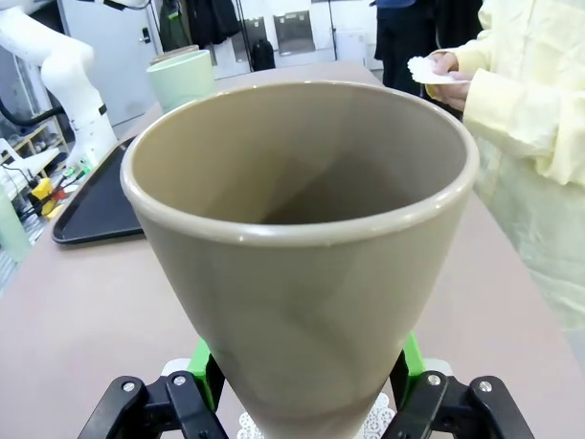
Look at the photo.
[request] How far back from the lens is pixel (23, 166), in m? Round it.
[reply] 1.03 m.
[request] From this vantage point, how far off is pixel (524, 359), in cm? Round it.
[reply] 19 cm.
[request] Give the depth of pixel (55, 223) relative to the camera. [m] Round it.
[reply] 0.42 m.
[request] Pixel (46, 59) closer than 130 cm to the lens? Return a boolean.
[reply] True
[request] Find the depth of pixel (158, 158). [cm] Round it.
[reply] 9 cm.
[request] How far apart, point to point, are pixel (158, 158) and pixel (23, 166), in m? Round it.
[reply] 1.37 m.
